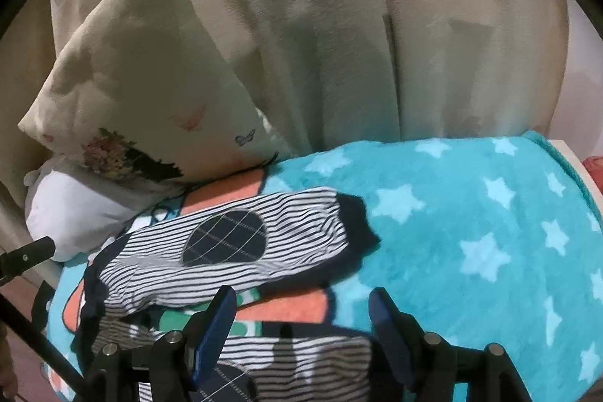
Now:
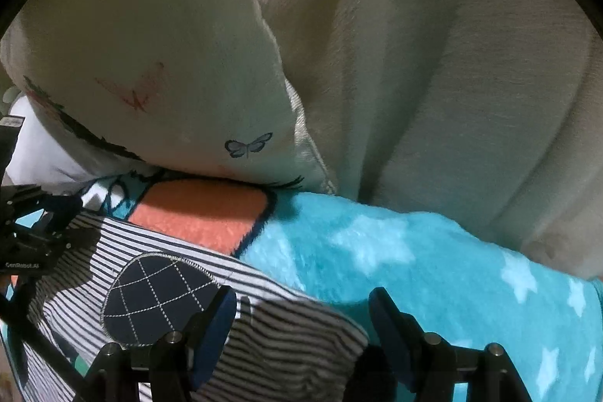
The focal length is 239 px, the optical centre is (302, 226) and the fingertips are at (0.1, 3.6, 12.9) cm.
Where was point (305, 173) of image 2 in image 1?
[279, 148]
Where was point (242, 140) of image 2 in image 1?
[242, 135]
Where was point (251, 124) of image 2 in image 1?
[245, 125]
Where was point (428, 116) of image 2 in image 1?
[328, 91]
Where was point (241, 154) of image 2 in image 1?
[244, 143]
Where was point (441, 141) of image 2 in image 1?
[341, 99]
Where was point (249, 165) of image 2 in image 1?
[249, 150]
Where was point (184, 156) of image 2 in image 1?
[212, 157]
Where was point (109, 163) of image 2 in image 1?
[148, 196]
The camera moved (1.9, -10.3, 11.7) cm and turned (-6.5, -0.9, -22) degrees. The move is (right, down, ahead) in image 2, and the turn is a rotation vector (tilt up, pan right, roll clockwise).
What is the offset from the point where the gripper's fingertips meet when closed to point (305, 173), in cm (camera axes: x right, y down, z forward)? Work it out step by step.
In image 1: (279, 148)
Lens distortion: too large to triangulate
Estimated depth ≈ 18.6 cm
Right of the camera = (x - centre x) * depth / focal length = (305 - 302) * 18.6 / 239 = 0.2 cm
Down from the camera = (y - centre y) * depth / focal length = (173 - 226) * 18.6 / 239 = -4.1 cm
From the fingertips = (right, down, depth) - fingertips = (0.2, -4.1, 18.6) - (0.1, 3.6, 12.9) = (0.1, -7.7, 5.7) cm
Between the fingers? no
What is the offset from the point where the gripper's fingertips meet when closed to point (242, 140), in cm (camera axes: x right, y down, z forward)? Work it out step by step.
In image 1: (242, 135)
Lens distortion: too large to triangulate
Estimated depth ≈ 12.7 cm
Right of the camera ≈ -3.5 cm
Down from the camera ≈ -4.9 cm
From the fingertips = (right, down, depth) - fingertips = (-3.5, -4.9, 12.7) - (0.1, 3.6, 12.9) = (-3.6, -8.5, -0.2) cm
Between the fingers? no
